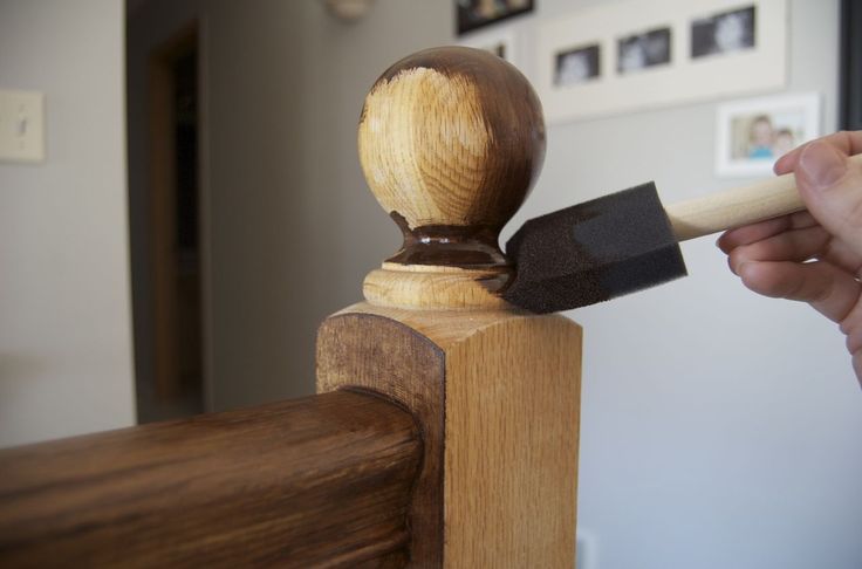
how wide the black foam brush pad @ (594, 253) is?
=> 44 mm.
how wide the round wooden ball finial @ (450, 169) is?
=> 74 mm.
